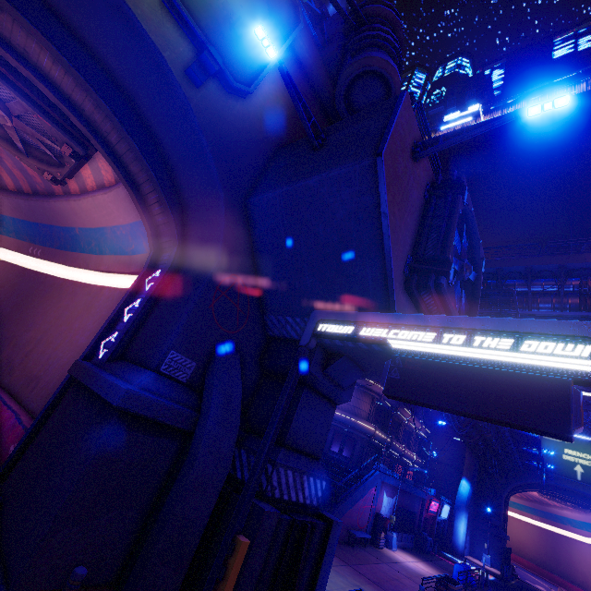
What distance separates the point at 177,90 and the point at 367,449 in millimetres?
37460

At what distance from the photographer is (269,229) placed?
9781 mm

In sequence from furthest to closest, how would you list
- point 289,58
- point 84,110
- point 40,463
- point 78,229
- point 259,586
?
point 78,229 → point 289,58 → point 84,110 → point 40,463 → point 259,586

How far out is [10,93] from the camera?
1108 centimetres

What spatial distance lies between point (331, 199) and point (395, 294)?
3.06 meters

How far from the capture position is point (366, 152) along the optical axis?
24.3 feet

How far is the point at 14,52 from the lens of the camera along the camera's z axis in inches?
365

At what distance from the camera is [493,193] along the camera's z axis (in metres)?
67.4

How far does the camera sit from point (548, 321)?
4.48 metres

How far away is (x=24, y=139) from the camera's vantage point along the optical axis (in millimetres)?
13664

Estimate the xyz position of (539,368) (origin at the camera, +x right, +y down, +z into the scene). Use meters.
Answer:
(3.51, 1.06, 4.25)

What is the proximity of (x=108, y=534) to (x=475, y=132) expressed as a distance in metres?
13.0

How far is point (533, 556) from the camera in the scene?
56406mm

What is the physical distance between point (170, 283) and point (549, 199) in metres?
82.2

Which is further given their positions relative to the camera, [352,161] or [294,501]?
[294,501]

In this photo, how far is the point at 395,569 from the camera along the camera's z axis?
58.6 feet

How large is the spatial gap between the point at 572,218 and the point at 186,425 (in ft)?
249

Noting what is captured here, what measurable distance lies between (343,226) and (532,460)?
141 feet

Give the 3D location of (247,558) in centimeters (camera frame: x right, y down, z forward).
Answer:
(-105, 582, 654)

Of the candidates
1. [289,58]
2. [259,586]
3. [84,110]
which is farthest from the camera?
[289,58]

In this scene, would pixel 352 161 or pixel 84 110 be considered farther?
pixel 84 110

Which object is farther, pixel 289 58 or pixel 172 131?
pixel 289 58

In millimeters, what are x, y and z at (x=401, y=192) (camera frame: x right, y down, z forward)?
(2745, -2673, 7672)
